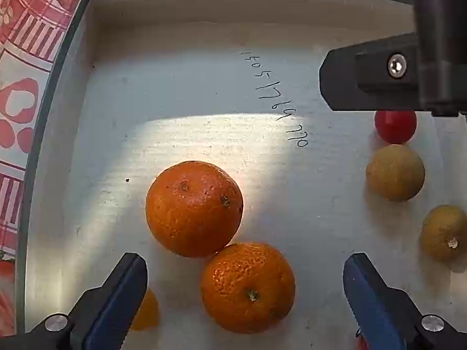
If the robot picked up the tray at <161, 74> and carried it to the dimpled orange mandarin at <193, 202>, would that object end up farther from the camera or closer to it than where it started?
Closer
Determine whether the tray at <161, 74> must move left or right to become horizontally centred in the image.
Right
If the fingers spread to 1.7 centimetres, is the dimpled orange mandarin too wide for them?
Yes
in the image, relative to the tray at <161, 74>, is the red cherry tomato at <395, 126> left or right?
Right
